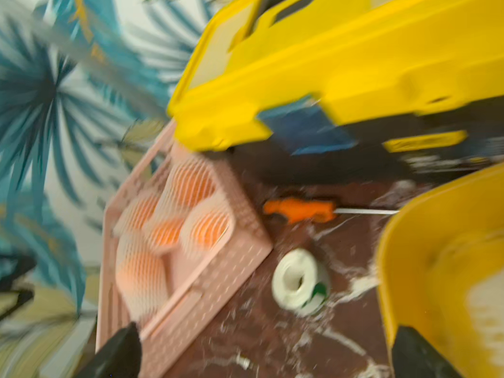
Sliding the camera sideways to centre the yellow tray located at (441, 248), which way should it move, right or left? right
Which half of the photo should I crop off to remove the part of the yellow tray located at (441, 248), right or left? right
